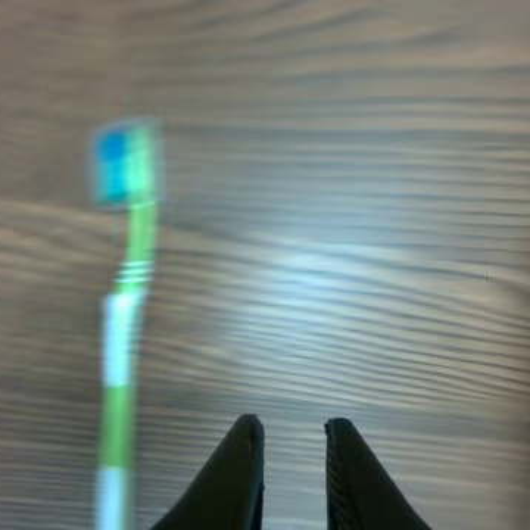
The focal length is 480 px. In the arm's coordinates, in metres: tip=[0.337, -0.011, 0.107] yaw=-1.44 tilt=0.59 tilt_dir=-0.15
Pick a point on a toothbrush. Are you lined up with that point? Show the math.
Toothbrush: at (124, 339)
Going straight down, the gripper lands at: (246, 371)
Error right in the image ~ -0.052 m
Error up in the image ~ 0.014 m
Image right, in the arm's axes = (cos(yaw), sin(yaw)) = (cos(-1.44), sin(-1.44)) = (0.130, -0.991)
Image up, in the arm's axes = (-sin(yaw), cos(yaw)) = (0.991, 0.130)
Move = error right * image right + error up * image up = -0.052 * (0.130, -0.991) + 0.014 * (0.991, 0.130) = (0.007, 0.053) m
Goal = tip + move = (0.337, -0.011) + (0.007, 0.053) = (0.344, 0.042) m
Distance to move = sqrt(0.007**2 + 0.053**2) = 0.053 m
Lined up (within 0.02 m)? 0.053 >= 0.02, so no
